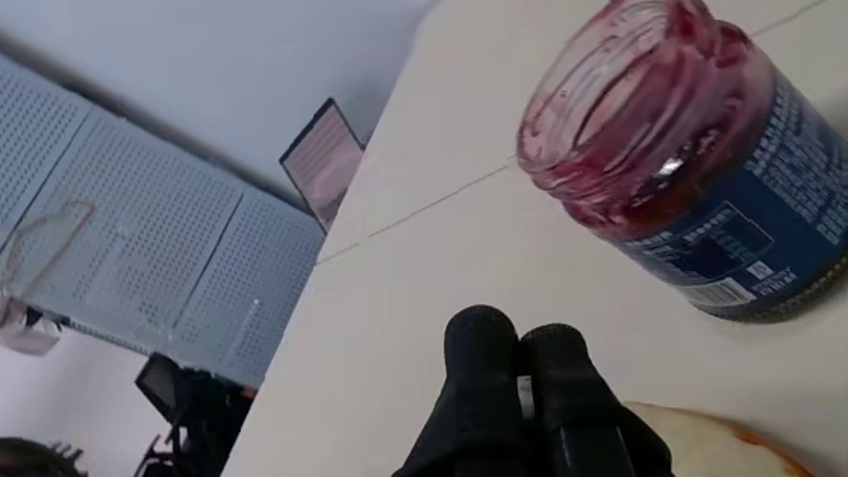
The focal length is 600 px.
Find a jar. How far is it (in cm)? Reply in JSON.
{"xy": [665, 132], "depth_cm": 12.2}
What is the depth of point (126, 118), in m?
1.351
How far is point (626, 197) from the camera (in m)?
0.131
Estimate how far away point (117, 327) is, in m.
1.294
